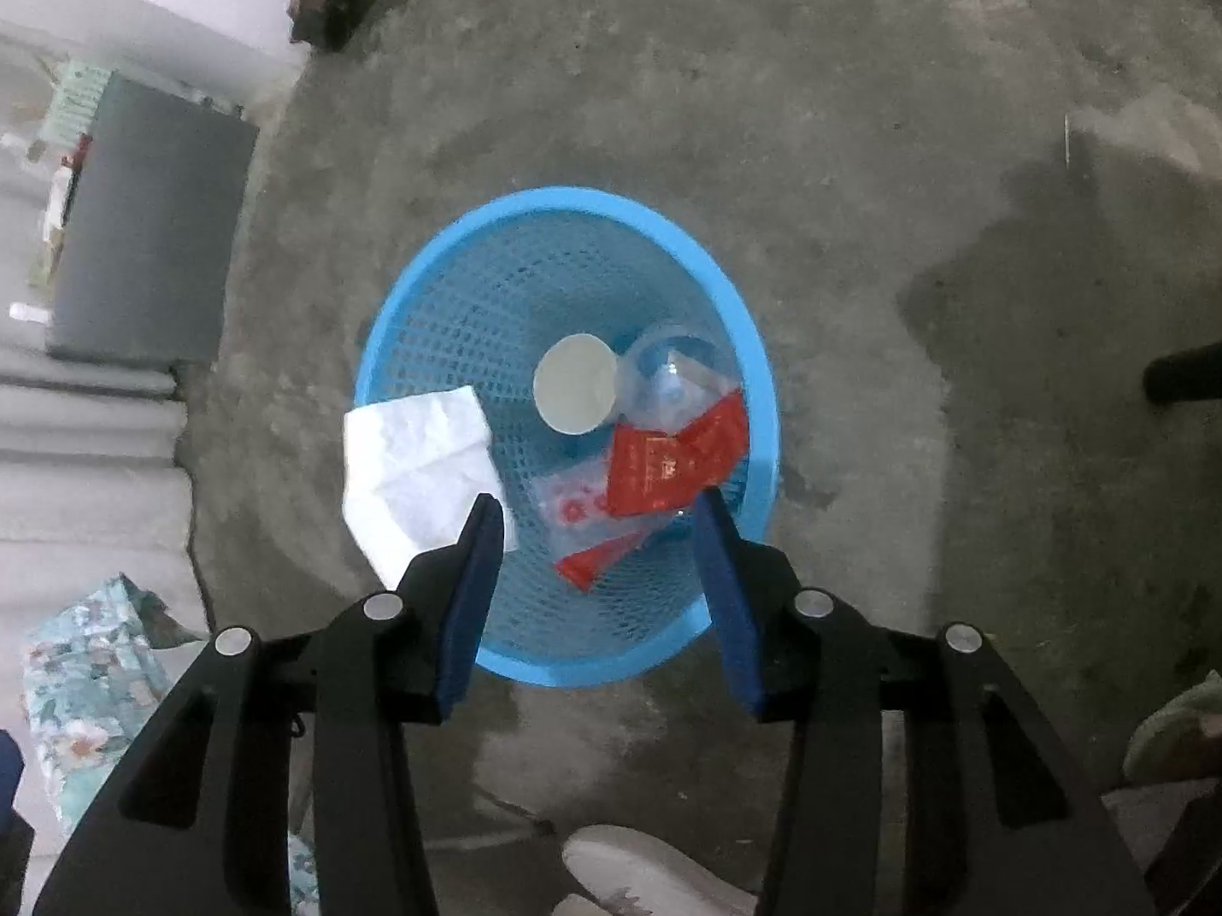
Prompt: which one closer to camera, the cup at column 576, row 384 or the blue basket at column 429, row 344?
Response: It looks like the blue basket is nearer.

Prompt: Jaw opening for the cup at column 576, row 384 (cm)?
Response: 7 centimetres wide.

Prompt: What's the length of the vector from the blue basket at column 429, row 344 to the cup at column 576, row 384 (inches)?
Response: 4 inches or so.

